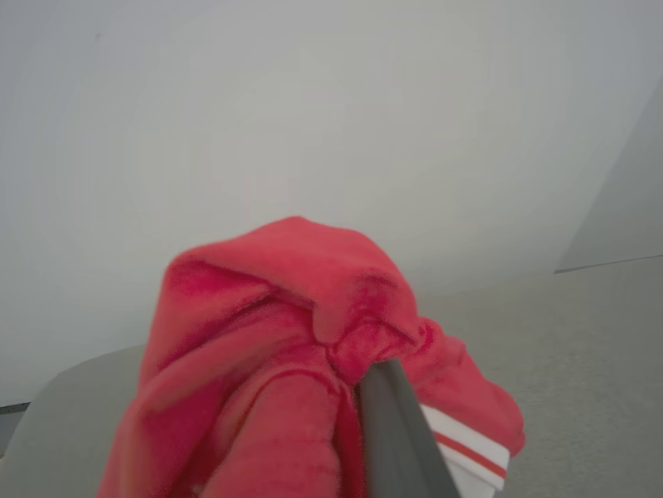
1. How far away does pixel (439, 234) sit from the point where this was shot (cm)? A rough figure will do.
60 centimetres
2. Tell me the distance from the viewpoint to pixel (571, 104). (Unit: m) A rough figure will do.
0.46 metres
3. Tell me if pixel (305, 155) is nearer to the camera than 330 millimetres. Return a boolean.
false
